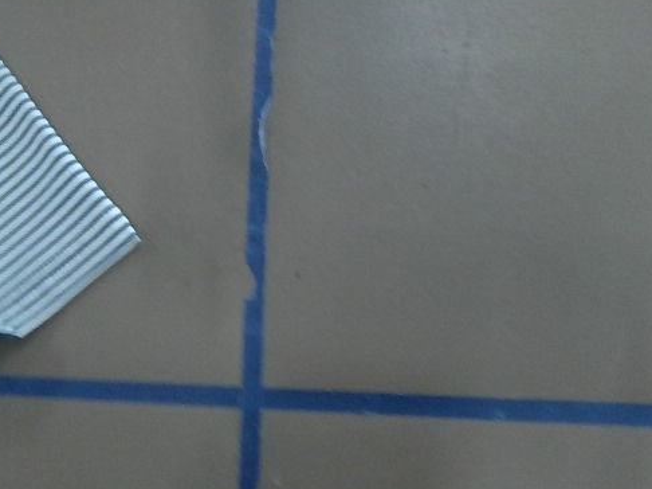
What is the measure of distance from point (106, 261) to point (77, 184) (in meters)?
0.04

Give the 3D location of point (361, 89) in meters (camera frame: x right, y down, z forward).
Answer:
(0.018, -0.077, 0.308)

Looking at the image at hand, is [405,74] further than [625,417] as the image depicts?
Yes

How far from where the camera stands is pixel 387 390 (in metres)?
0.29

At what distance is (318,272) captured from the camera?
0.30 m

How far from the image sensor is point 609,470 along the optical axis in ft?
0.90

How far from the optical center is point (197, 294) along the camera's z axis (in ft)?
0.99

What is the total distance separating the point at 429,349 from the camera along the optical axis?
0.29 m

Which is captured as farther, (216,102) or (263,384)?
(216,102)

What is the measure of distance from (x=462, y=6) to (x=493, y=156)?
7.8 centimetres

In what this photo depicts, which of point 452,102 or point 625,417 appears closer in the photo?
point 625,417

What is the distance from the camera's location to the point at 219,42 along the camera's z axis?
31.9 centimetres

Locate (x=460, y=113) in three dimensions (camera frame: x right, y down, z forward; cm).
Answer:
(6.5, -6.3, 30.1)

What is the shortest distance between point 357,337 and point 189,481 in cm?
10.3

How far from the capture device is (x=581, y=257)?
0.939 ft

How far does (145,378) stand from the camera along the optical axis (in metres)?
0.30

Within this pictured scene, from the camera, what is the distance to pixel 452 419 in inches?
11.09

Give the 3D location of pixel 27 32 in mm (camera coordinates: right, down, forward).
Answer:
(-163, -115, 331)

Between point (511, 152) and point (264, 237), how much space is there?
124 mm

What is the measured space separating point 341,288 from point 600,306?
0.12 meters

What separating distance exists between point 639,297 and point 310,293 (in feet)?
0.48
